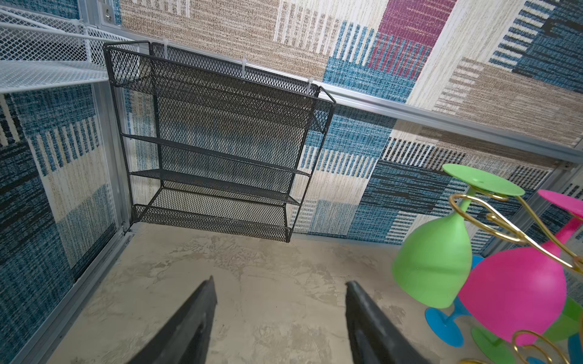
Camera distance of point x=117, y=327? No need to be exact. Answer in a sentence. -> Relative to the camera, point x=117, y=327 sits at a depth of 13 in.
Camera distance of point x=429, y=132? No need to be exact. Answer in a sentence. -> Relative to the camera, point x=429, y=132 sits at a depth of 21 in.
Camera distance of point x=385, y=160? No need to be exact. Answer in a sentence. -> Relative to the camera, point x=385, y=160 sits at a depth of 22 in.
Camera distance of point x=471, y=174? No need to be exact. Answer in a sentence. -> Relative to the camera, point x=471, y=174 sits at a depth of 10 in.
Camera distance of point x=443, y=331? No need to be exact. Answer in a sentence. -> Relative to the camera, point x=443, y=331 sits at a depth of 18 in.
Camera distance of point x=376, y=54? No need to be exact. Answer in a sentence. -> Relative to the camera, point x=376, y=54 sits at a depth of 17 in.
